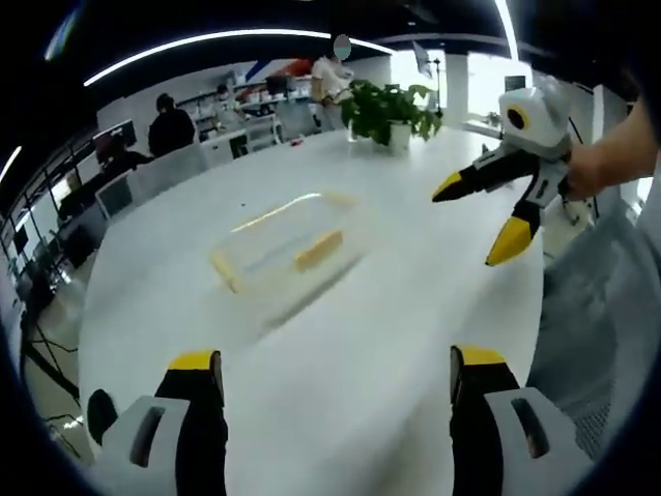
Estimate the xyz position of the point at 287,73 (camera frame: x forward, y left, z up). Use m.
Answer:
(3.992, 1.067, 4.216)

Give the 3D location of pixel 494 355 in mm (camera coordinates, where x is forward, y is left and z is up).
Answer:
(73, -78, -51)

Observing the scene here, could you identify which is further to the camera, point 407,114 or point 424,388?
point 407,114

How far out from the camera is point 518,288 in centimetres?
21.6

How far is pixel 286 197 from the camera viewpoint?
0.484m

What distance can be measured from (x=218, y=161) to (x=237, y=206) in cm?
235.0

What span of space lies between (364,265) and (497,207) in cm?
36.8

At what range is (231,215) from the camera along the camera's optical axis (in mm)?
442

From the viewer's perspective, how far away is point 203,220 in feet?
1.465

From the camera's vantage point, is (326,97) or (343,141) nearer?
(343,141)

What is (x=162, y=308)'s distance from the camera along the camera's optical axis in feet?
0.810

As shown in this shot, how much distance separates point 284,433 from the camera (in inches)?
5.22

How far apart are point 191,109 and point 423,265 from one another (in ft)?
16.209

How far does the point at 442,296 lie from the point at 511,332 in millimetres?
101

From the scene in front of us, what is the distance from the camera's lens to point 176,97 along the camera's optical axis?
277.2cm

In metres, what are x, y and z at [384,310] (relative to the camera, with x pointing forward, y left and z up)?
(0.230, -0.059, -0.068)

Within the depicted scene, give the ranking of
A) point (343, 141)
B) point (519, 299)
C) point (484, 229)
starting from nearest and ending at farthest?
point (519, 299) < point (484, 229) < point (343, 141)

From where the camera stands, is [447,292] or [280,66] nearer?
[447,292]

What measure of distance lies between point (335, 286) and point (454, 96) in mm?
5605

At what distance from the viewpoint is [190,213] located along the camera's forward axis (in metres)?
0.492

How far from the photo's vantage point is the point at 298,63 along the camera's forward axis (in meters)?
3.953

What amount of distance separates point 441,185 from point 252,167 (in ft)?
2.312

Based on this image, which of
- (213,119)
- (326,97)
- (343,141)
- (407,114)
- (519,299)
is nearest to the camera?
(519,299)
